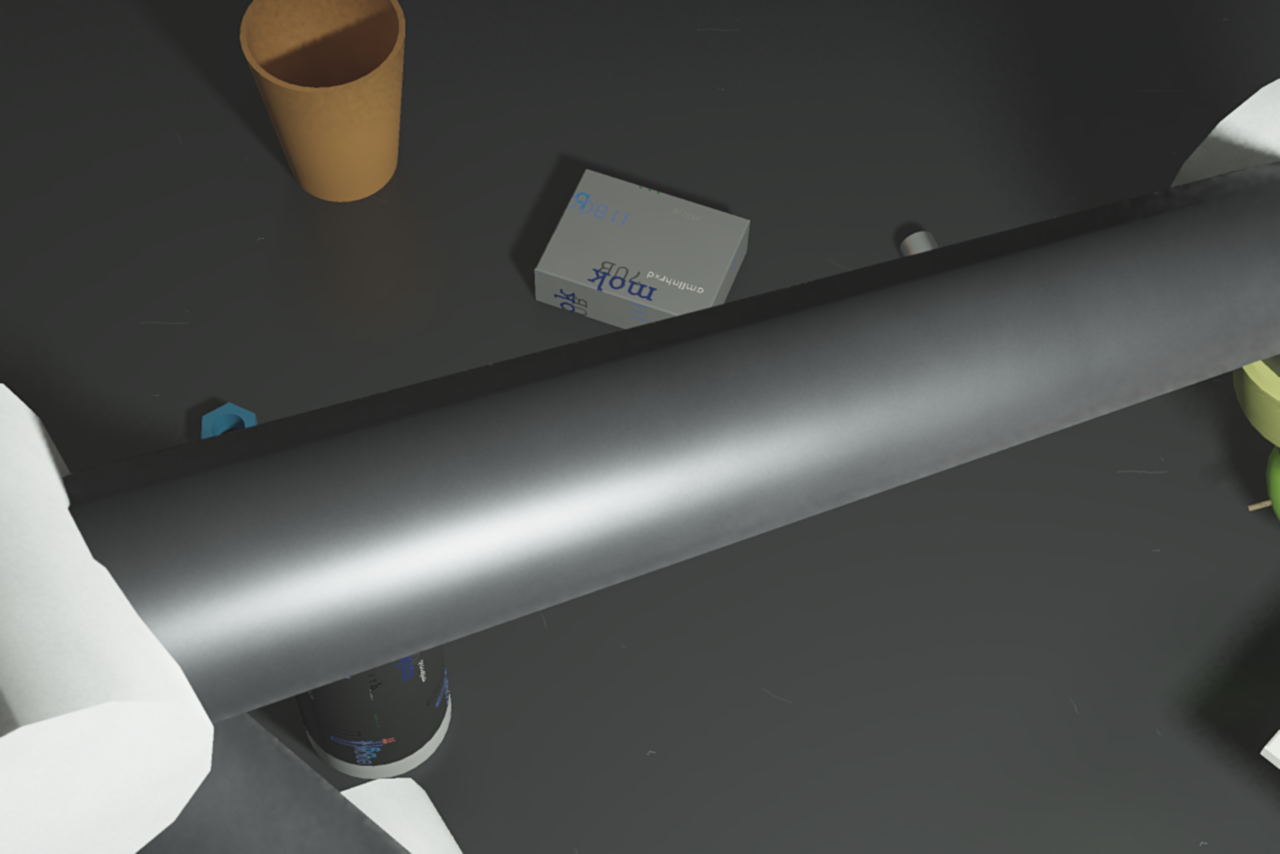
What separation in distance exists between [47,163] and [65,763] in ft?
2.579

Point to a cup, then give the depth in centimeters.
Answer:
[336,121], 103.1 centimeters

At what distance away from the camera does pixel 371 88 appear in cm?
101.9

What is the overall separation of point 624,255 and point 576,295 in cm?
3.2

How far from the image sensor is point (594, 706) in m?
0.950

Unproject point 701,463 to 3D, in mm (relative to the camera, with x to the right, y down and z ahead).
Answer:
(14, 9, 485)

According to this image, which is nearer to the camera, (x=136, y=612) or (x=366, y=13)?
(x=136, y=612)

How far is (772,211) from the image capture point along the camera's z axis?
1102 mm

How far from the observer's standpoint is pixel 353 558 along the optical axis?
16.96 inches

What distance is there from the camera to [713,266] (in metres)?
1.047

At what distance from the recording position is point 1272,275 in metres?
0.607

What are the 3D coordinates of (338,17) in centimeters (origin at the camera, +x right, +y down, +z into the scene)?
(-15.6, -21.2, 107.0)

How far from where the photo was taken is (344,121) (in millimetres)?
1033

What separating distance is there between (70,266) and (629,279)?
29.3 cm

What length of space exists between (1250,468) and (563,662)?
13.97 inches

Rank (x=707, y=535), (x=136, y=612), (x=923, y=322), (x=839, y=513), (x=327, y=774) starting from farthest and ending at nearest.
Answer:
(x=839, y=513)
(x=327, y=774)
(x=923, y=322)
(x=707, y=535)
(x=136, y=612)

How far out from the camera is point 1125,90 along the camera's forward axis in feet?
3.774

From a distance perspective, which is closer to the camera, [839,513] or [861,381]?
[861,381]
